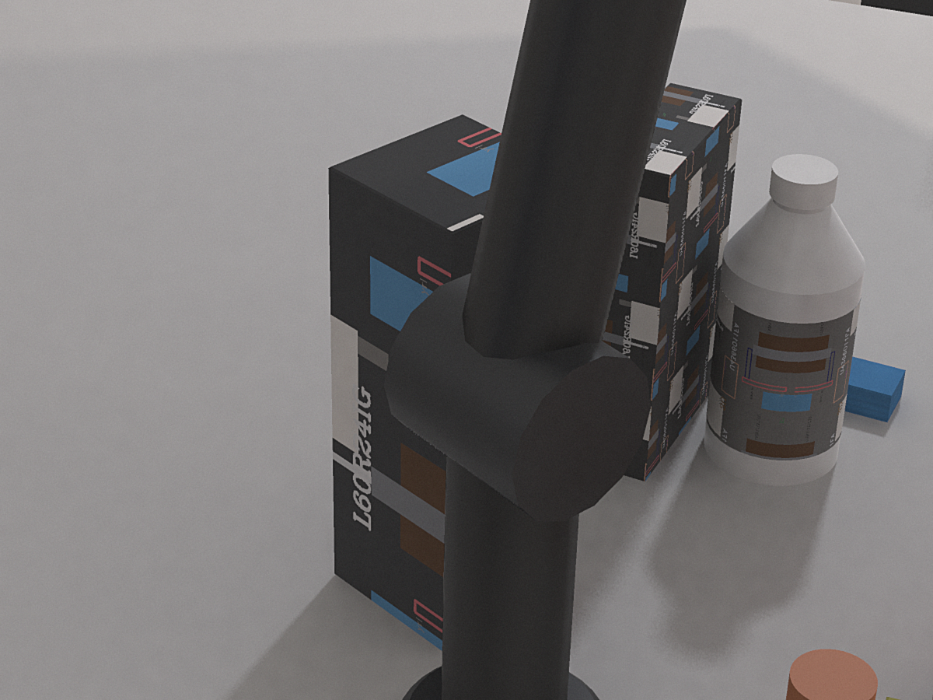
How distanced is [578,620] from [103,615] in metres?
0.207

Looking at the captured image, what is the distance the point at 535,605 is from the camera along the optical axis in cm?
74.0

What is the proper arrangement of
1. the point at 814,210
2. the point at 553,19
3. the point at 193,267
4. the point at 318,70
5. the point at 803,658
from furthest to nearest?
1. the point at 318,70
2. the point at 193,267
3. the point at 814,210
4. the point at 803,658
5. the point at 553,19

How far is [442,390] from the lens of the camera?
0.699 metres

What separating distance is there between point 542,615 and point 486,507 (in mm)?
53

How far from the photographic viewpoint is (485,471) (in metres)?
0.694

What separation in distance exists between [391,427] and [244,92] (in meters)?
0.549

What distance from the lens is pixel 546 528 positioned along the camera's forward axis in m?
0.722

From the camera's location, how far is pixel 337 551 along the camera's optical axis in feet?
3.007

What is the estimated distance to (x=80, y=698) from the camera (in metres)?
0.853

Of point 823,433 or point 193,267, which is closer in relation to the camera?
point 823,433

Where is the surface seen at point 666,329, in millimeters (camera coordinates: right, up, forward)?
(93, 10, 956)

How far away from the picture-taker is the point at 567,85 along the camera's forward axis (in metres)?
0.650

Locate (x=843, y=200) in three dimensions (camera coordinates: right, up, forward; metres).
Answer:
(0.227, 0.090, 1.240)

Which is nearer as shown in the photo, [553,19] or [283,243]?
[553,19]

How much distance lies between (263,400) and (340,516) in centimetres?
15.4

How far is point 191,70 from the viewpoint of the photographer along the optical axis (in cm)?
137.5
